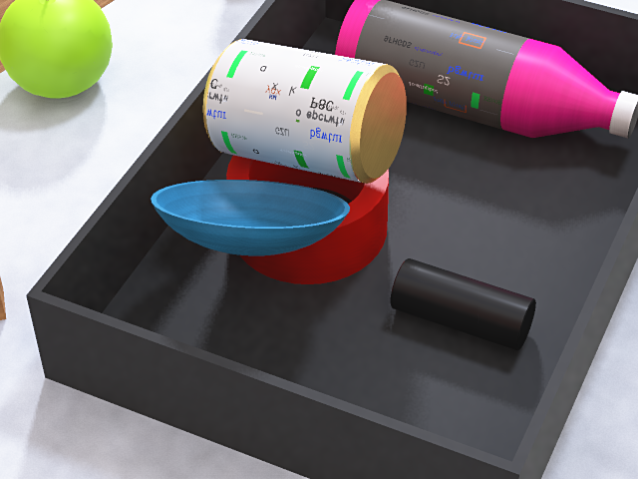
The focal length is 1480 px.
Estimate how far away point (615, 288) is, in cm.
90.4
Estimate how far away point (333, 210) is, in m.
0.900
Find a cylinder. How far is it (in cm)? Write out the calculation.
Location: (463, 303)
Opposite edges: (395, 281), (530, 326)
Span in the image = sqrt((530 - 395)^2 + (326 - 281)^2) = 142 px
Physical span: about 8.7 cm
Distance = focal length * physical span / span in the image = 1480 * 8.7 / 142 = 90.7 cm
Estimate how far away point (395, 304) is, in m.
0.917
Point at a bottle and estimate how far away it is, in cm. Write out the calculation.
Location: (483, 72)
Opposite edges: (475, 121), (501, 31)
Span in the image = sqrt((501 - 475)^2 + (121 - 31)^2) = 94 px
Physical span: about 6.5 cm
Distance = focal length * physical span / span in the image = 1480 * 6.5 / 94 = 102.3 cm
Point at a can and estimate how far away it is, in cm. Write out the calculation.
Location: (305, 110)
Opposite edges: (205, 87), (403, 129)
Span in the image = sqrt((403 - 205)^2 + (129 - 87)^2) = 202 px
Physical span: about 12.7 cm
Distance = focal length * physical span / span in the image = 1480 * 12.7 / 202 = 93.0 cm
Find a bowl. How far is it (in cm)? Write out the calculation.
Location: (249, 212)
Opposite edges: (162, 217), (344, 217)
Span in the image = 344 - 162 = 182 px
Physical span: about 10.5 cm
Distance = focal length * physical span / span in the image = 1480 * 10.5 / 182 = 85.4 cm
